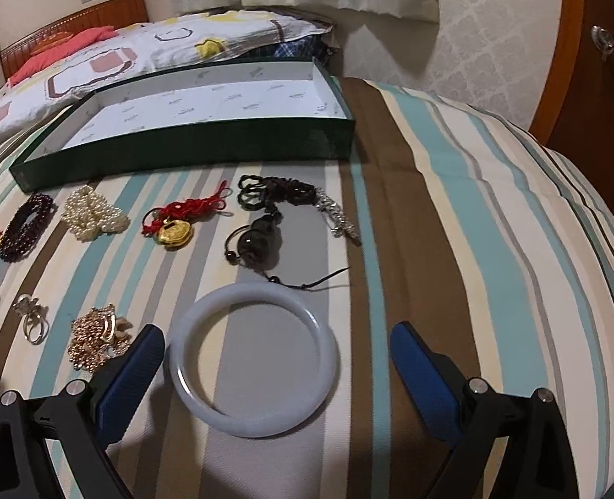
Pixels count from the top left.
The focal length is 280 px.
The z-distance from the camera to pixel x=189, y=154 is 18.5 cm.
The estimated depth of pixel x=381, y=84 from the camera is 40.1 cm.
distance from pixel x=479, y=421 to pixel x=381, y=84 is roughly 47.8 cm
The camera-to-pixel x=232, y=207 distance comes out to 16.8 cm.
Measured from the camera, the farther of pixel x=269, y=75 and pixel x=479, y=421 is pixel x=269, y=75.
